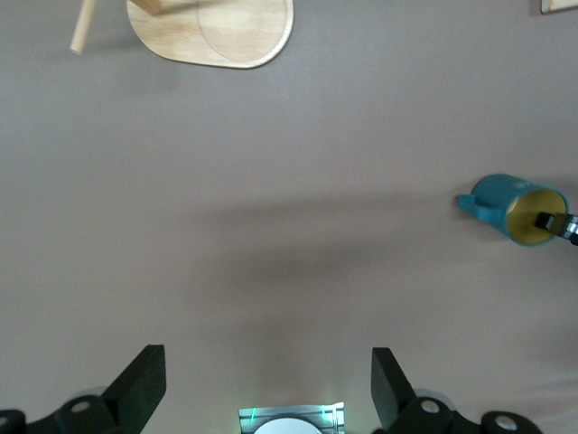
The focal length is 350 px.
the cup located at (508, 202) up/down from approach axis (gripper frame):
2.4 in up
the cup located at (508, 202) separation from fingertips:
16.1 in
